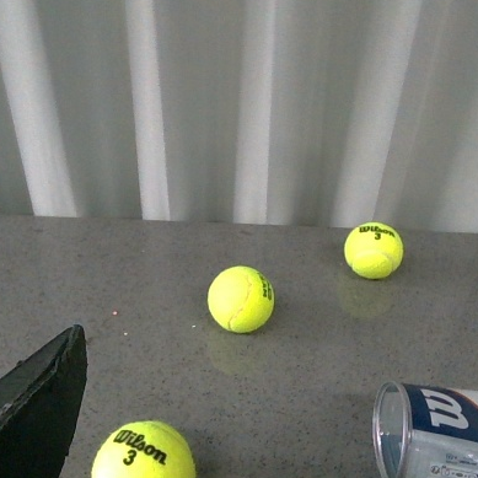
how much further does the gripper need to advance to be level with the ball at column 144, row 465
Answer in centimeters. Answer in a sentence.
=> The axial distance from the jaws to the ball at column 144, row 465 is 12.1cm.
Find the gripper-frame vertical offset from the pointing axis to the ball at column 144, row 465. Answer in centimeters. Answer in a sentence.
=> Looking through the wrist camera, the vertical separation between the gripper's forward line and the ball at column 144, row 465 is 20.6cm down.
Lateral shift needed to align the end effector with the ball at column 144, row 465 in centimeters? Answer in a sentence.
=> Seen from the wrist camera, the ball at column 144, row 465 is offset from the fingertips by 6.8cm to the left.
